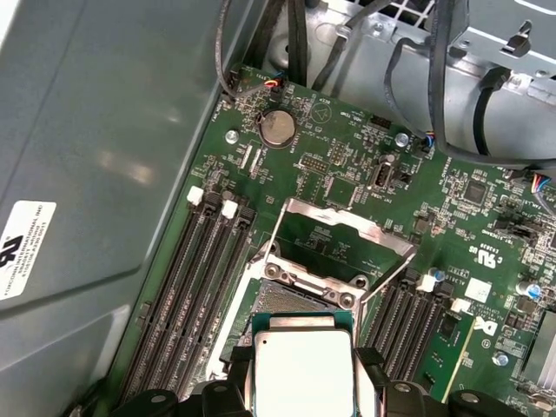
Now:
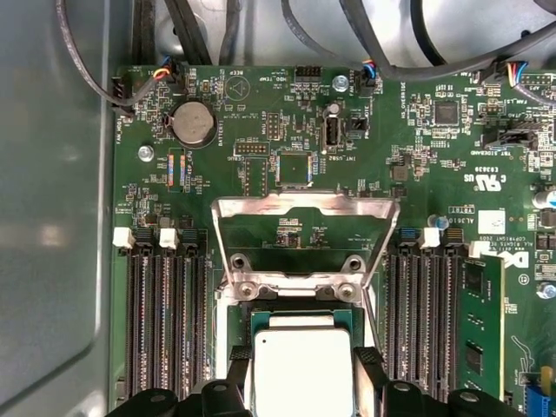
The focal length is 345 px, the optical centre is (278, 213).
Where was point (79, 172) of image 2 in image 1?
[183, 135]
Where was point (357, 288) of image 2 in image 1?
[356, 301]
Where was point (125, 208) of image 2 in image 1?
[200, 172]
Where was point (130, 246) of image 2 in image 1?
[197, 204]
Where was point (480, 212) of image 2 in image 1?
[472, 279]
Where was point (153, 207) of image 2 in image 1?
[222, 180]
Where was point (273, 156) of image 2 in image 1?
[328, 176]
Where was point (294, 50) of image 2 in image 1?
[375, 100]
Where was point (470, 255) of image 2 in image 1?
[452, 308]
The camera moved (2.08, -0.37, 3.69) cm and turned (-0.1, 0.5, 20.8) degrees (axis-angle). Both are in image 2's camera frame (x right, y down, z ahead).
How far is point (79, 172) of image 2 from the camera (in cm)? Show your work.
Match in image 1: (183, 135)
Lens distortion: small
Corrected for the turn = (183, 135) rotated by (0.1, -0.5, -20.8) degrees = (158, 174)
Parallax in x = 158 − 79 = 79 px
Pixels from centre = 158 − 278 = -120 px
Depth = (focal length × move right − pixels from centre × move ahead) / parallax = (345 × 2.08 − (-120) × 3.69) / 79 = (717.6 − (-442.8)) / 79 = 1160.4 / 79 = 14.7 cm
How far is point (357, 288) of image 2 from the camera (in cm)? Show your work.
Match in image 1: (356, 301)
Lens distortion: small
Corrected for the turn = (356, 301) rotated by (0.1, -0.5, -20.8) degrees = (379, 267)
Parallax in x = 379 − 357 = 22 px
Pixels from centre = 379 − 278 = 101 px
Depth = (focal length × move right − pixels from centre × move ahead) / parallax = (345 × 2.08 − 101 × 3.69) / 22 = (717.6 − 372.69) / 22 = 344.91 / 22 = 15.7 cm
